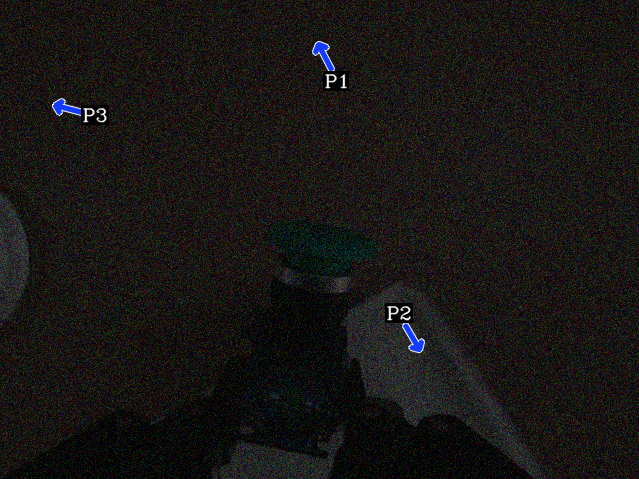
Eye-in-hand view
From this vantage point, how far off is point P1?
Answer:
~32.6 centimeters.
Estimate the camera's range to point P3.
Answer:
~34.4 centimeters.
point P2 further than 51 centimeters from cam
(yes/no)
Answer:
No.
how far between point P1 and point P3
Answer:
~24.1 centimeters.
